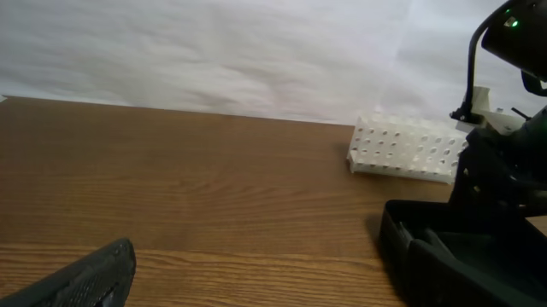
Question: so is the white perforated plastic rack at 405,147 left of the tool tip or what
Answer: No

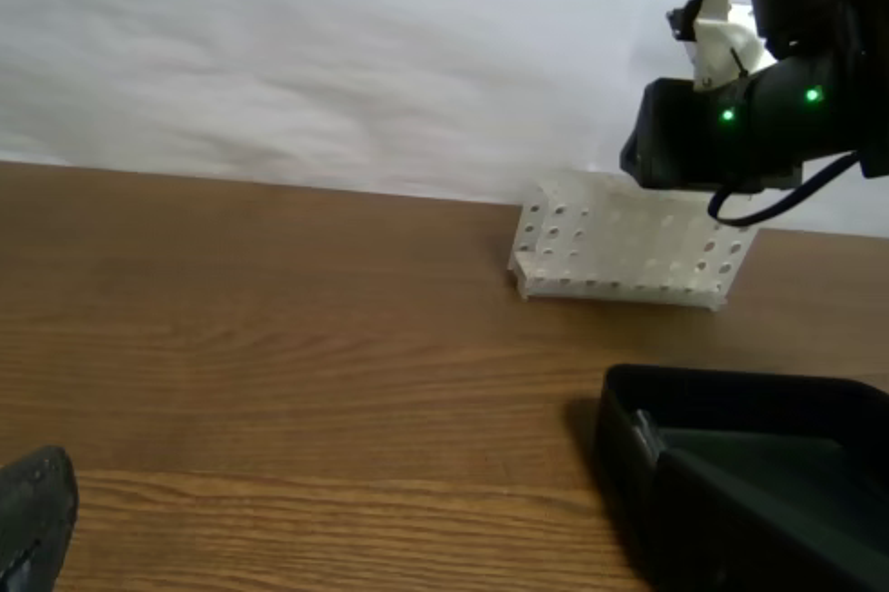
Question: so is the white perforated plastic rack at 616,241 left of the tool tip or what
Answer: No

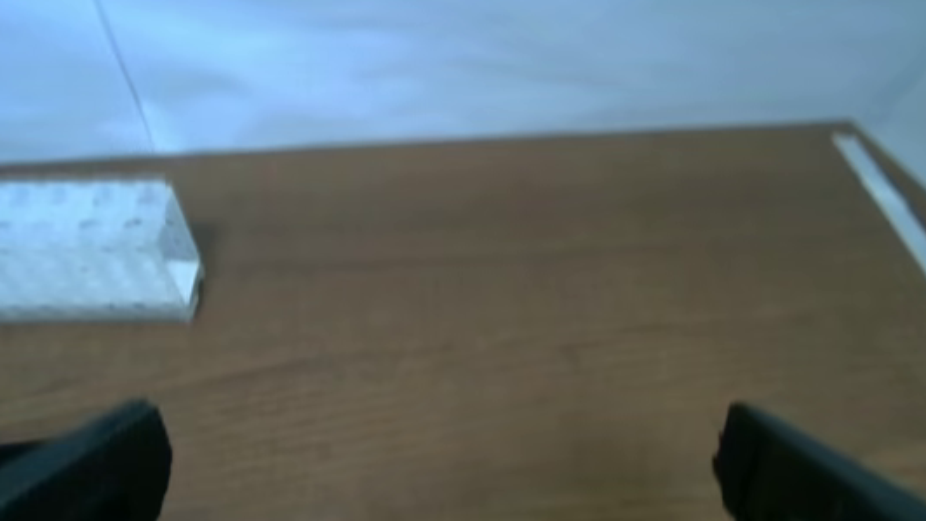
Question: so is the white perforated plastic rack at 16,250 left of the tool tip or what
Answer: Yes

